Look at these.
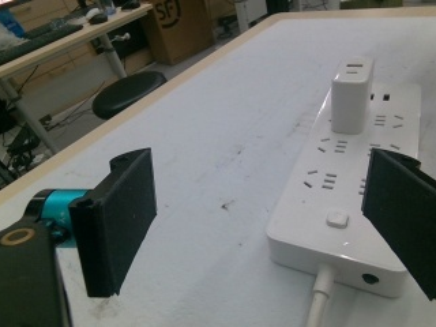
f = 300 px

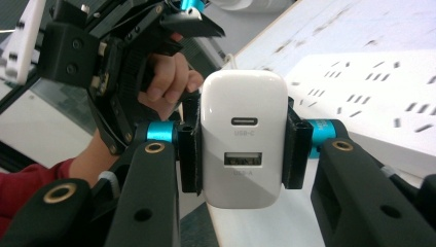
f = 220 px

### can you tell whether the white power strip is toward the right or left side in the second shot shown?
Right.

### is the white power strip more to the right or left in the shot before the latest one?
Right.

